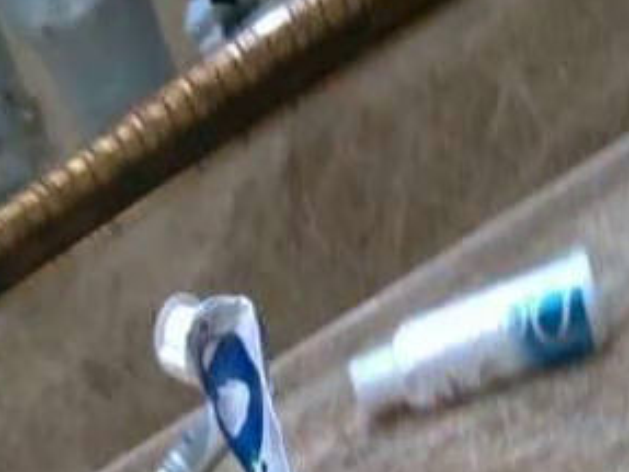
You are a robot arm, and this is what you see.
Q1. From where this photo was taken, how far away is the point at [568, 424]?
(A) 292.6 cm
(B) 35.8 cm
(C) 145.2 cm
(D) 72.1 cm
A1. B

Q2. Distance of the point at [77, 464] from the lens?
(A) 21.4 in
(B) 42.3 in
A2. A

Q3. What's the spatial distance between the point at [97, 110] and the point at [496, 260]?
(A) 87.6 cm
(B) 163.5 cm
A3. A

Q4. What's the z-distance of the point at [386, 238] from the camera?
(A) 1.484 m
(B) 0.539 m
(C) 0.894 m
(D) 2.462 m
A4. B

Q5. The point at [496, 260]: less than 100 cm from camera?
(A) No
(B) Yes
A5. B

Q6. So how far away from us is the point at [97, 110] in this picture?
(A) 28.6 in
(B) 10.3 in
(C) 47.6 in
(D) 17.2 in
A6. C

